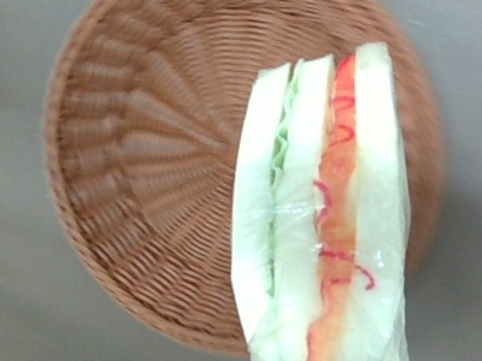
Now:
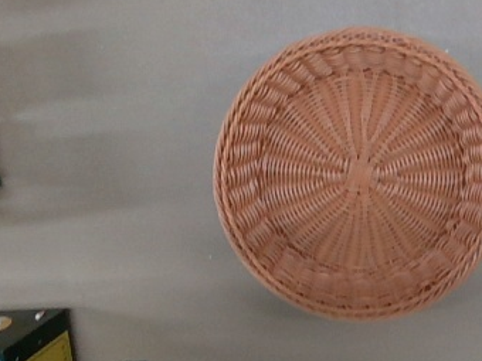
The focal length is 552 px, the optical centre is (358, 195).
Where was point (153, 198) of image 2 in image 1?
out of view
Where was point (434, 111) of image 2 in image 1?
hidden
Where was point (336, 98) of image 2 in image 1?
[245, 42]
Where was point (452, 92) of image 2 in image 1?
hidden
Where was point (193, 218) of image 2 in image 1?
[40, 141]
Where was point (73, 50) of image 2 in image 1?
out of view
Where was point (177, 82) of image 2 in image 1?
out of view
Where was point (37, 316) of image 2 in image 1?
out of view
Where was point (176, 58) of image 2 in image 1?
out of view
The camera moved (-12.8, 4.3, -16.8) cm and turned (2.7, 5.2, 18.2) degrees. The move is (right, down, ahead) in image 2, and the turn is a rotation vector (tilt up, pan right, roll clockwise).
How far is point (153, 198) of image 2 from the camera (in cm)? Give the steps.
In image 1: out of view, so can't triangulate
Depth ≈ 60.7 cm
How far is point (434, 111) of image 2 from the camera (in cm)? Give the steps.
In image 1: hidden, so can't triangulate
Depth ≈ 57.3 cm
